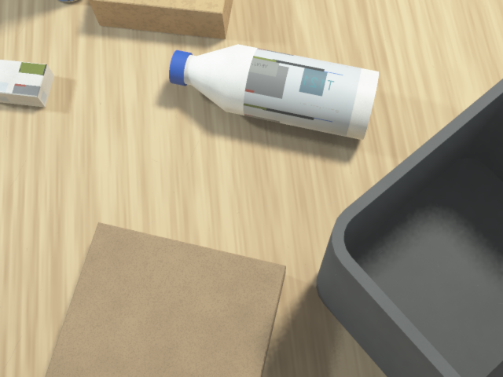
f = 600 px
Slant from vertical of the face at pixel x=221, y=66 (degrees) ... 62°
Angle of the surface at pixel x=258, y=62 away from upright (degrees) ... 84°
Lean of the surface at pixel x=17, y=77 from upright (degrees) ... 90°
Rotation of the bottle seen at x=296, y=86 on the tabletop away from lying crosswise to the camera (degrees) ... 14°
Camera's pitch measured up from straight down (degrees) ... 20°
